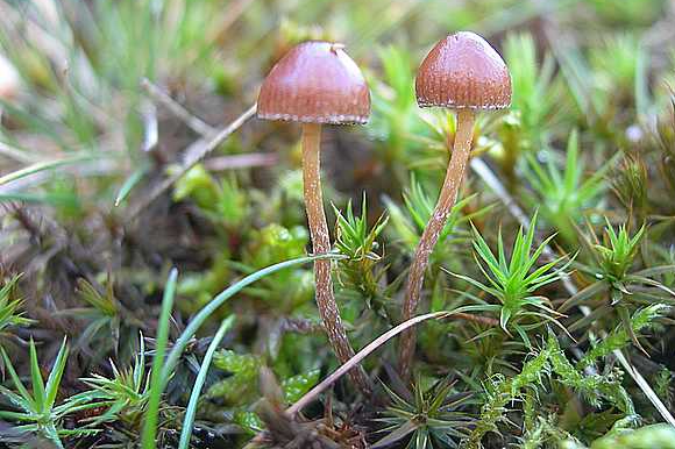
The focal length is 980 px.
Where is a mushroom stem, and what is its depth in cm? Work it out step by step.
Pixel: (324, 247)
Edge pixels: (303, 126), (361, 389)
Size in the image = √((361 − 303)² + (389 − 126)²) = 269 px
True size ≈ 2.9 cm
Depth = focal length × true size / size in the image = 980 × 2.9 / 269 = 10.6 cm
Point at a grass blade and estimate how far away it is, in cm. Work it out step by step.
Pixel: (226, 298)
Edge pixels: (161, 372), (335, 254)
Size in the image = √((335 − 161)² + (372 − 254)²) = 210 px
True size ≈ 2.0 cm
Depth = focal length × true size / size in the image = 980 × 2.0 / 210 = 9.3 cm
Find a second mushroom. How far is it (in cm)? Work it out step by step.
Pixel: (464, 94)
Edge pixels: (402, 376), (476, 34)
Size in the image = √((476 − 402)² + (376 − 34)²) = 350 px
True size ≈ 3.6 cm
Depth = focal length × true size / size in the image = 980 × 3.6 / 350 = 10.1 cm
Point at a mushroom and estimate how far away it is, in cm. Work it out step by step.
Pixel: (317, 105)
Edge pixels: (310, 42), (362, 387)
Size in the image = √((362 − 310)² + (387 − 42)²) = 349 px
True size ≈ 3.5 cm
Depth = focal length × true size / size in the image = 980 × 3.5 / 349 = 9.8 cm
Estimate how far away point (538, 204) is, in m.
0.126
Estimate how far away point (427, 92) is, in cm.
10.2
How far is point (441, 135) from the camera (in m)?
0.124
